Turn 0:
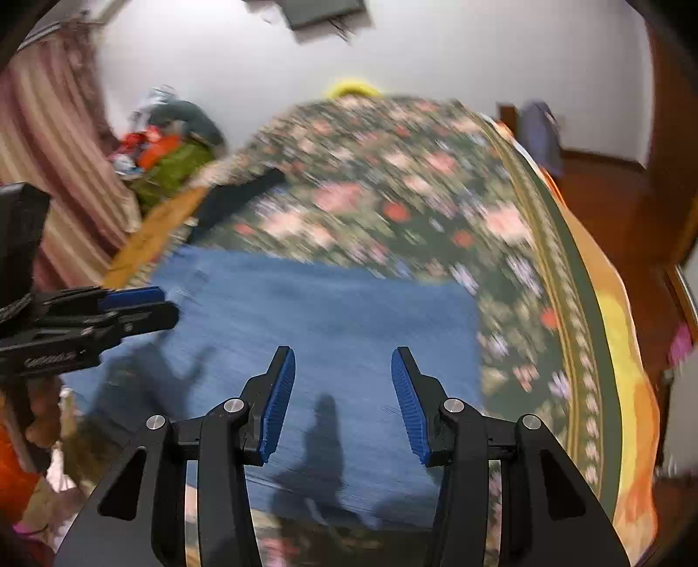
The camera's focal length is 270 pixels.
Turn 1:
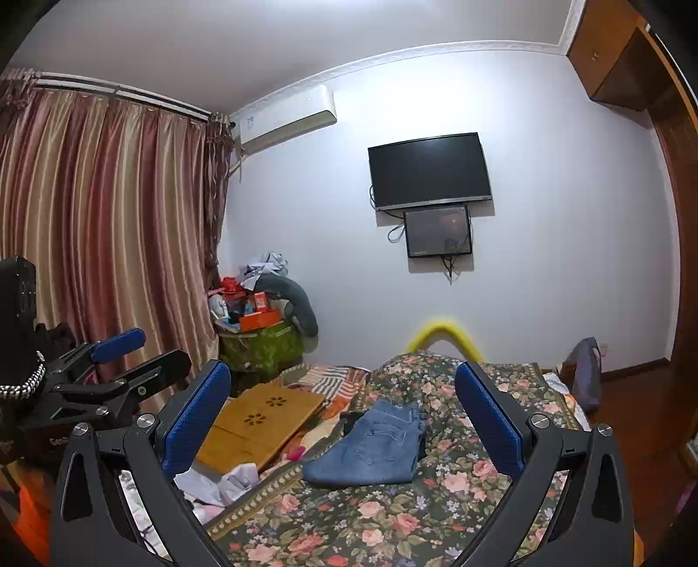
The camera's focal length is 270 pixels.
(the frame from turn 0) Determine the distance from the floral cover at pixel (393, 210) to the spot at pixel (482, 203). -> 112 mm
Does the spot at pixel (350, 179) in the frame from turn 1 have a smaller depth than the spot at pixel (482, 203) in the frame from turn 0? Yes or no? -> no
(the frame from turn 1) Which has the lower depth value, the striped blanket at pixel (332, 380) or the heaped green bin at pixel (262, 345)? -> the striped blanket
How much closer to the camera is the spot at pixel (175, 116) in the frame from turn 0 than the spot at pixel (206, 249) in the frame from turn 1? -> 814 mm
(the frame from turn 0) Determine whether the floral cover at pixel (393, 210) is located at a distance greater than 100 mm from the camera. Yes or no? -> yes
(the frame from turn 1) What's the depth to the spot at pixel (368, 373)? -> 1097 mm
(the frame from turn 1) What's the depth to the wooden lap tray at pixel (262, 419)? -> 846 mm
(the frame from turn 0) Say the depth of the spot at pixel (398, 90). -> 1147 mm
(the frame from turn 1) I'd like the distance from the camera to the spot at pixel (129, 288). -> 1247 mm
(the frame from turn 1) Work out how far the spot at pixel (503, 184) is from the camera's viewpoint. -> 1355 mm
